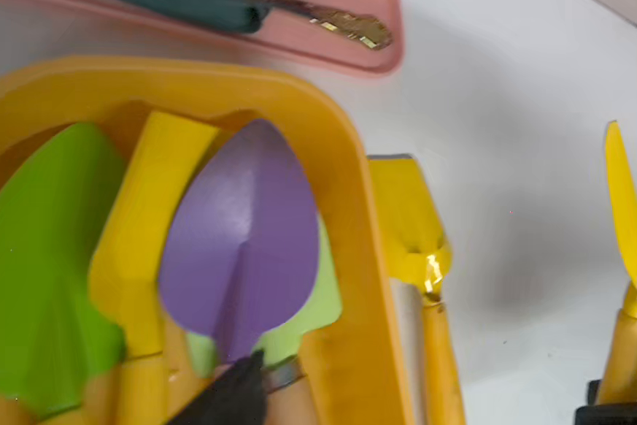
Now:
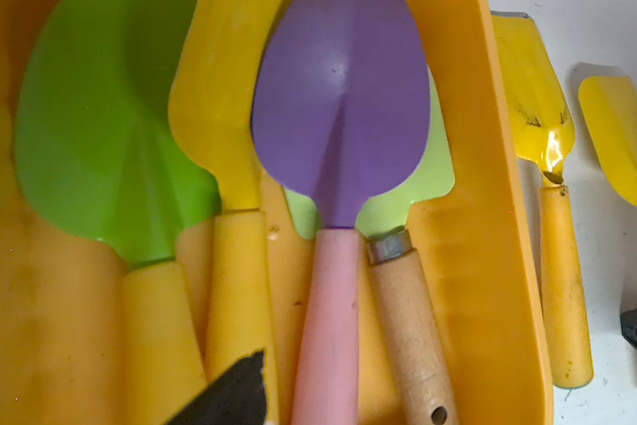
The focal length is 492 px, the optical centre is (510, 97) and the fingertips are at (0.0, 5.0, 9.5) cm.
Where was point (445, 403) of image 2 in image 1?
out of view
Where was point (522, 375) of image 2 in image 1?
out of view
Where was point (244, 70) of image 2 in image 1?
[155, 232]
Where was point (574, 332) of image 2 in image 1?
out of view
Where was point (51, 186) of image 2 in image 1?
out of view
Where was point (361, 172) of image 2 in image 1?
[256, 310]
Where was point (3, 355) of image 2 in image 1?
out of view
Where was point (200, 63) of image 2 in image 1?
[120, 231]
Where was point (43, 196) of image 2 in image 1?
out of view
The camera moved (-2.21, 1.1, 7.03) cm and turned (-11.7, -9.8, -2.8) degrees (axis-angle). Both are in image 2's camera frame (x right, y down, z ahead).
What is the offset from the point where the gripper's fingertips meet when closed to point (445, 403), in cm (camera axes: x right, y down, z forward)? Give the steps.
Match in image 1: out of view, so can't triangulate
Estimated depth ≈ 20.9 cm
Right of the camera ≈ -2.8 cm
Down from the camera ≈ 12.2 cm
From the fingertips = (right, down, depth) - fingertips = (-2.8, 12.2, 20.9) - (0.0, 5.0, 9.5) = (-2.8, 7.2, 11.4) cm
Between the fingers? no
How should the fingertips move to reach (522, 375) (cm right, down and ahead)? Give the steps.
Match in image 1: out of view, so can't triangulate
Estimated depth ≈ 20.0 cm
Right of the camera ≈ 0.5 cm
Down from the camera ≈ 10.6 cm
From the fingertips = (right, down, depth) - fingertips = (0.5, 10.6, 20.0) - (0.0, 5.0, 9.5) = (0.5, 5.6, 10.5) cm
Between the fingers? no
